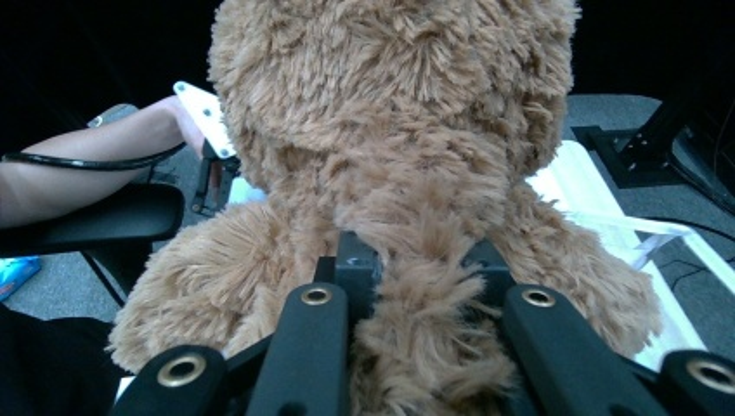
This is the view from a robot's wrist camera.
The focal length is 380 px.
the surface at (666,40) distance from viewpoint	1198 mm
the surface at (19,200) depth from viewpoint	423 mm
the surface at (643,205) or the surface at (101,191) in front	the surface at (101,191)
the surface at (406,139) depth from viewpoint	95 mm
